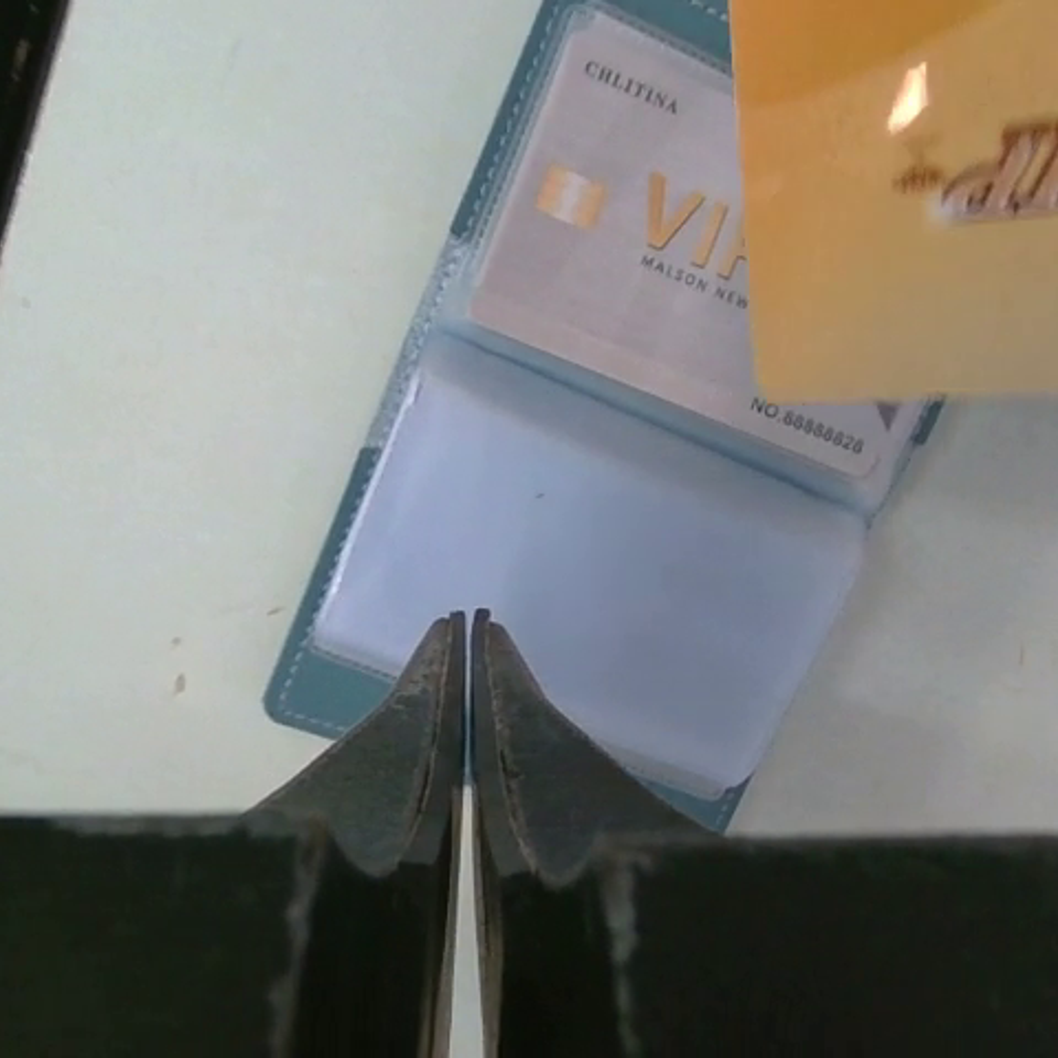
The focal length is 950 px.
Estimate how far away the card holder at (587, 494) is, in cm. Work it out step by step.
Actual size ≈ 9.9 cm
Edge pixels: (410, 329), (870, 515)
Size in the image = √((870 - 410)² + (515 - 329)²) = 496 px
Depth = focal length × actual size / size in the image = 950 × 9.9 / 496 = 19.0 cm
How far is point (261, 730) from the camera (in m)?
0.20
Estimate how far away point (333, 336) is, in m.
0.18
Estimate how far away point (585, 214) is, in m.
0.17
